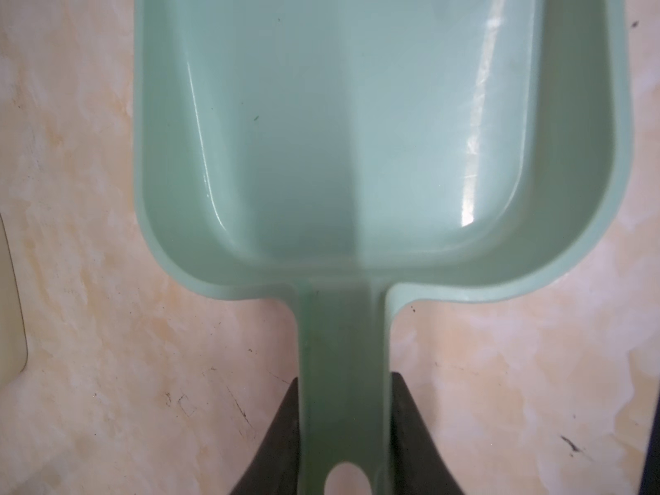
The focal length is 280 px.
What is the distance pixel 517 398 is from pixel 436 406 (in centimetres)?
3.3

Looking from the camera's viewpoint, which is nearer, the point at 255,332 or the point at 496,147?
the point at 496,147

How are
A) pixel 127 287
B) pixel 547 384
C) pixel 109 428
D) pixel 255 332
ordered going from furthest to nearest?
pixel 109 428, pixel 127 287, pixel 255 332, pixel 547 384

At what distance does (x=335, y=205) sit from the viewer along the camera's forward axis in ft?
0.357

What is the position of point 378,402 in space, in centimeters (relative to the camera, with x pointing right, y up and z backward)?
(1.3, -3.7, -7.2)

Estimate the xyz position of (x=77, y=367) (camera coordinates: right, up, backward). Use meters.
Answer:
(-0.188, -0.083, -0.218)

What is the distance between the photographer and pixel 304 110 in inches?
4.22

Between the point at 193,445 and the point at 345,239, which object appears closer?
the point at 345,239

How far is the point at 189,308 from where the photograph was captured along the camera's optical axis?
164mm

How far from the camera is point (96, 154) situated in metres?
0.159

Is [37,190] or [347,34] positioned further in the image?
[37,190]

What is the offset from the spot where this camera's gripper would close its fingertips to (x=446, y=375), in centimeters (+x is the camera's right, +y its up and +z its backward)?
(4.8, -0.5, -2.5)

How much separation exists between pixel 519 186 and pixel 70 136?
0.228 metres

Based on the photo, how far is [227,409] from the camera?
17.3 centimetres

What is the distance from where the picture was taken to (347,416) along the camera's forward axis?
0.239 feet

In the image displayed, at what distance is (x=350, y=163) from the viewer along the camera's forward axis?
10.5 centimetres

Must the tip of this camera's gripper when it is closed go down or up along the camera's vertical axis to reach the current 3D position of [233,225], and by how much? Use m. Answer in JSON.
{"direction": "up", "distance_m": 0.057}

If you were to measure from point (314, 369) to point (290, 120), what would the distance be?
0.086m

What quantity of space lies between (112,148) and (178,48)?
0.250 feet

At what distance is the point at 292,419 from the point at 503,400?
0.305 feet

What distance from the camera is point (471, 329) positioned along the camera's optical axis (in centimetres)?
11.3

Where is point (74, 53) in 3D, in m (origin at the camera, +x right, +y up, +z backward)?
(-0.133, 0.095, -0.146)

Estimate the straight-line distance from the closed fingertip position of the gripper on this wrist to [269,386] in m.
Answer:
0.076

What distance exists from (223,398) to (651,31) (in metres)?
0.234

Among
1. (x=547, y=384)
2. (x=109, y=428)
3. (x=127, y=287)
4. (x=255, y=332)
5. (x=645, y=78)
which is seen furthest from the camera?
(x=109, y=428)

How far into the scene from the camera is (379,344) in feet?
0.235

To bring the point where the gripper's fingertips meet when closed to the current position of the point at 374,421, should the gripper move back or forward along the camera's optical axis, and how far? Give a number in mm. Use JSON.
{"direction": "back", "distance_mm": 24}
